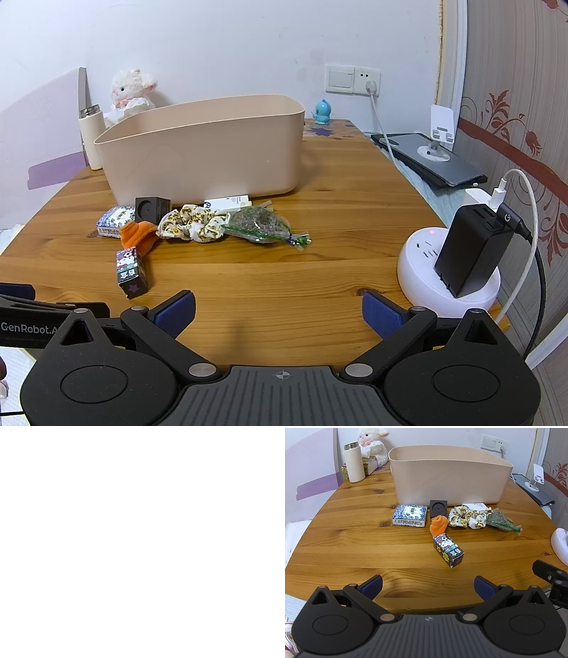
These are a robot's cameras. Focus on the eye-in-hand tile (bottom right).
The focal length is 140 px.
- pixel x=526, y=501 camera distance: 37.3 cm
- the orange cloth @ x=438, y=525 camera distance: 21.9 cm
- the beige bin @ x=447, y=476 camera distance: 24.2 cm
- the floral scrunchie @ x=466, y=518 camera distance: 26.0 cm
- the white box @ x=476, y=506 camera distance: 29.4 cm
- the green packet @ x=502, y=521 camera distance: 24.4 cm
